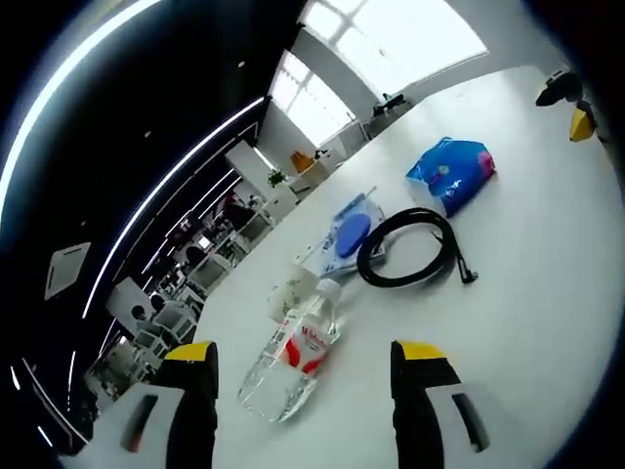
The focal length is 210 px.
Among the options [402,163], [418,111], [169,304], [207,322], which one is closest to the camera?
[402,163]

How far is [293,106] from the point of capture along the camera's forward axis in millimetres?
3822

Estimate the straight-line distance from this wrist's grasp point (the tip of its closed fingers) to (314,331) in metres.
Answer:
0.087

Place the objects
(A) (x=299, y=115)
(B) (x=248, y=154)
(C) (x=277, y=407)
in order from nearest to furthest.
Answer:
1. (C) (x=277, y=407)
2. (A) (x=299, y=115)
3. (B) (x=248, y=154)

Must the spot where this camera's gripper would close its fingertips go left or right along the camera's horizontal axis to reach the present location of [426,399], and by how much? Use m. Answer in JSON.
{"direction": "right", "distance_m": 0.045}

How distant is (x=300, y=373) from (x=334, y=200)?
0.568 meters

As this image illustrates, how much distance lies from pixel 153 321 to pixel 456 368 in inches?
150.90

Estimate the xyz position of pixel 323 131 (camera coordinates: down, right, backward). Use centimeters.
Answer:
(-245.1, 32.0, -388.1)

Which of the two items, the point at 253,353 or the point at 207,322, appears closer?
the point at 253,353

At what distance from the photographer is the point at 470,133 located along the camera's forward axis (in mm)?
329

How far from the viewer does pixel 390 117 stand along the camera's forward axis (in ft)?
6.760

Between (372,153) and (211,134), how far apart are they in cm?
437.1

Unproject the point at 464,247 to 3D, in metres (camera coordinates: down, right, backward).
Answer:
(0.000, 0.172, -0.183)

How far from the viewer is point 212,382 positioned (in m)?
0.074

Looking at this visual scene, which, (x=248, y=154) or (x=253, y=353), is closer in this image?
(x=253, y=353)

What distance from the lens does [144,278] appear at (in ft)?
14.014

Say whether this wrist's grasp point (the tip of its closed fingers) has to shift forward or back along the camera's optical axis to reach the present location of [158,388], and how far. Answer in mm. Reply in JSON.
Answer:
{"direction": "back", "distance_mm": 73}

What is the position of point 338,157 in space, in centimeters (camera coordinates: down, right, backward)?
(-159.7, 52.9, -341.9)

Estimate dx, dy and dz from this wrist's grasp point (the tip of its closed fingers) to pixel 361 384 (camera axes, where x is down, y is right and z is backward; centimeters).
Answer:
(7.6, 5.2, -3.4)

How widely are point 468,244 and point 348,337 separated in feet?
0.567

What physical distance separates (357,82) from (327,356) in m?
3.415

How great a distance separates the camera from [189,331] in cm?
270.6

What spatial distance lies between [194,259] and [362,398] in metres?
3.578

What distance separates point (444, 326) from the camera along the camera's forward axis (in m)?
0.144

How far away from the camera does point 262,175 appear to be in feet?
17.508

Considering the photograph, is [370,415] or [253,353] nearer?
[370,415]

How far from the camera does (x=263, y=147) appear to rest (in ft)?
18.518
